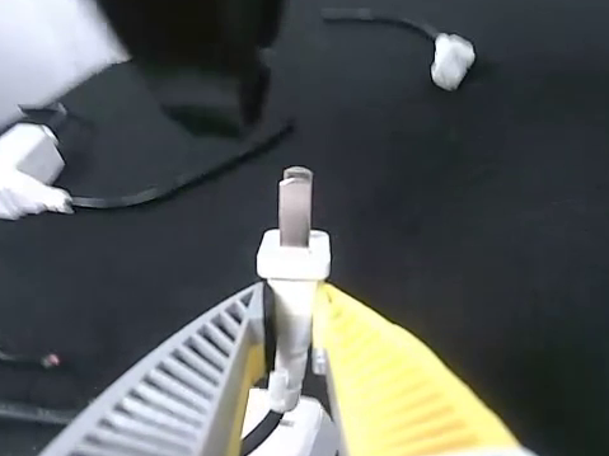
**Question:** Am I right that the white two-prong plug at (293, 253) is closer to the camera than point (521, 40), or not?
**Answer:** Yes.

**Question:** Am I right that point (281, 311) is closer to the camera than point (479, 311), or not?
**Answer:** Yes.

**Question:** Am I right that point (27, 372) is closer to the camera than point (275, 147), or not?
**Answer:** Yes.

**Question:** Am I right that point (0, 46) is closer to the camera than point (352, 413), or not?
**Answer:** No.

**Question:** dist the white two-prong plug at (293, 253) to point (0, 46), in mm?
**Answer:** About 1379 millimeters.

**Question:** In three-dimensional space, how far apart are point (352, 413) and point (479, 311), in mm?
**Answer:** About 127 millimeters.

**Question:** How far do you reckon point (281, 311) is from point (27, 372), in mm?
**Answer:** About 154 millimeters.

